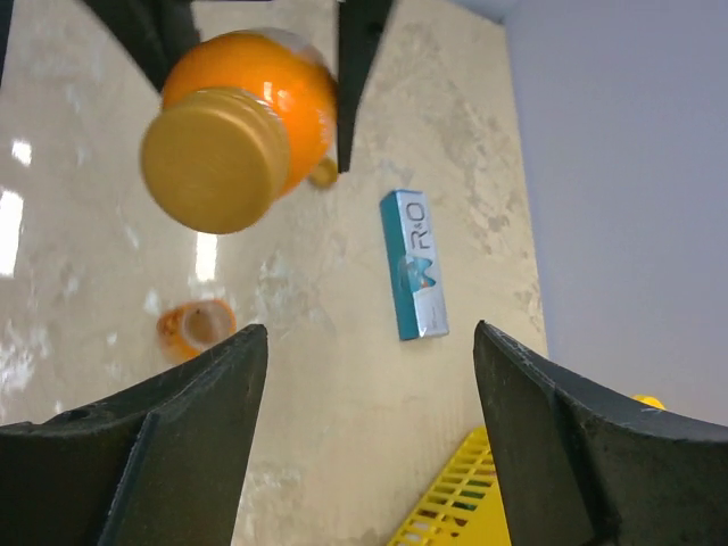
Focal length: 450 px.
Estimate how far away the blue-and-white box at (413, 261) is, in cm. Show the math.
Real span: about 18.5 cm
Edge pixels: (403, 190), (424, 335)
Span in the image = sqrt((424 - 403)^2 + (335 - 190)^2) = 147 px
Distance from the camera = focal length * real span / span in the image = 450 * 18.5 / 147 = 56.6 cm
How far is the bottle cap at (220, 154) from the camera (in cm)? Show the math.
Real span: about 4.5 cm
Edge pixels: (165, 210), (268, 107)
Span in the image = sqrt((268 - 165)^2 + (210 - 107)^2) = 146 px
Distance from the camera = focal length * real span / span in the image = 450 * 4.5 / 146 = 13.9 cm
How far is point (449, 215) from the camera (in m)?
0.654
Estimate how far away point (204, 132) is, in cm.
12.4
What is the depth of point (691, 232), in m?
0.544
